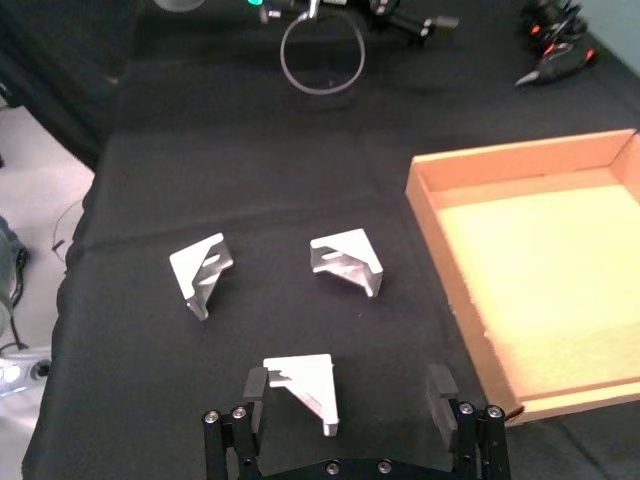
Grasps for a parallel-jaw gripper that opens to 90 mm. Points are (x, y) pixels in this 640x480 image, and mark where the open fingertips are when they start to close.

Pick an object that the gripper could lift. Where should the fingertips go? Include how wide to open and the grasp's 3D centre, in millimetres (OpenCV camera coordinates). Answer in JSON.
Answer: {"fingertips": [[335, 289], [369, 238]], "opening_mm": 53, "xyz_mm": [26, 17, 299]}

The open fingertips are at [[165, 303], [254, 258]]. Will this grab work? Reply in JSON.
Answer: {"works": true}

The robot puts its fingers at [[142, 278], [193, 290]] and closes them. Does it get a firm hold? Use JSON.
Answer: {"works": false, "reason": "finger_hits_object"}

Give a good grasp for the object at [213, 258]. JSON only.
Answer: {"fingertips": [[170, 272], [225, 286]]}

